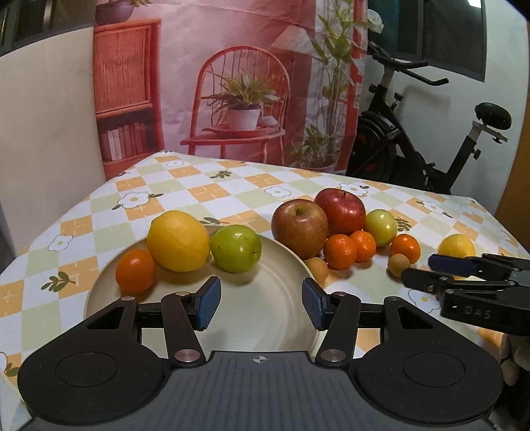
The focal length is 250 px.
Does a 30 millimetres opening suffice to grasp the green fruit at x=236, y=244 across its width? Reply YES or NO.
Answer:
NO
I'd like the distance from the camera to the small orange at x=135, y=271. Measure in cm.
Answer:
20 centimetres
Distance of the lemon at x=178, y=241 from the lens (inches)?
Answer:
9 inches
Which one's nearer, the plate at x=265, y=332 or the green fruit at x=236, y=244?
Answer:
The plate
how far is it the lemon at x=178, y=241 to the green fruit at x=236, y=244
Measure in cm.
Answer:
5 centimetres
